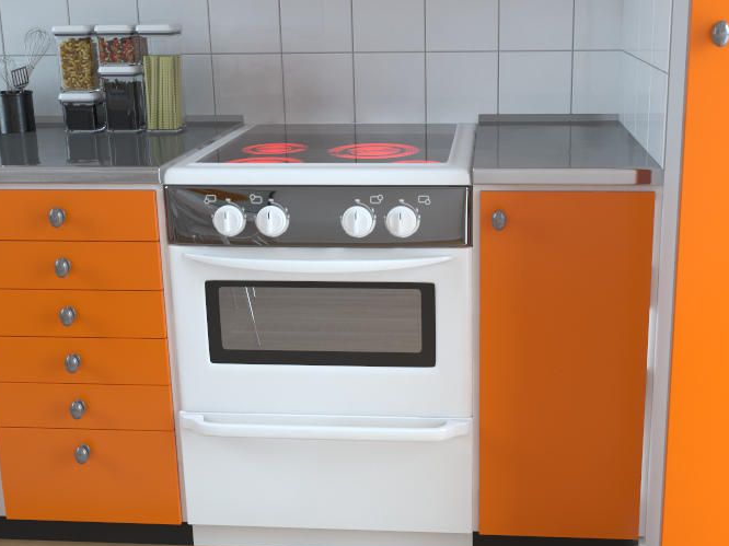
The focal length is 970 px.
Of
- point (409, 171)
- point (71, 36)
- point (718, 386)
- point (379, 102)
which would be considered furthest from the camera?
point (379, 102)

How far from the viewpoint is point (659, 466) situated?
73.5 inches

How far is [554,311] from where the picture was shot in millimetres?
1917

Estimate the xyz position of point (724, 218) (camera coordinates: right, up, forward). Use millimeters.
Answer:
(590, 90, 1564)

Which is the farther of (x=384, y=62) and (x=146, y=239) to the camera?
(x=384, y=62)

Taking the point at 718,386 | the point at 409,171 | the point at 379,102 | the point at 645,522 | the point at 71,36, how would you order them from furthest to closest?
1. the point at 379,102
2. the point at 71,36
3. the point at 645,522
4. the point at 409,171
5. the point at 718,386

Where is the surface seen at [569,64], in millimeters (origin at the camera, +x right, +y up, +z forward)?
(520, 530, 2420)

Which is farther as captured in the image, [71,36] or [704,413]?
[71,36]

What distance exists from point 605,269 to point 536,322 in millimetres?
172

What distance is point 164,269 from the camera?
79.2 inches

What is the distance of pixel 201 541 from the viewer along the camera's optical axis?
87.0 inches

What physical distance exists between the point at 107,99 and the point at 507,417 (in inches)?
48.6

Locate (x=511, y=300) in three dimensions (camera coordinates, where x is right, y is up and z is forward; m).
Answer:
(0.29, -0.05, 1.92)

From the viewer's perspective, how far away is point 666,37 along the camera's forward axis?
176 centimetres

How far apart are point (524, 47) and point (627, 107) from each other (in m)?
0.32

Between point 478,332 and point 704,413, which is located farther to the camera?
point 478,332

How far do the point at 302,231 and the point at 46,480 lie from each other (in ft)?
2.70

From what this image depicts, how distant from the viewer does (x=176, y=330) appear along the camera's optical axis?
2.04 meters

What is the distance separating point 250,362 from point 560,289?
0.66 meters

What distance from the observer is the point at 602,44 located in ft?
7.86

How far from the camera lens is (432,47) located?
8.05 ft

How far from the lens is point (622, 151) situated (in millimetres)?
1989

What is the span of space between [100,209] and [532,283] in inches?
34.6
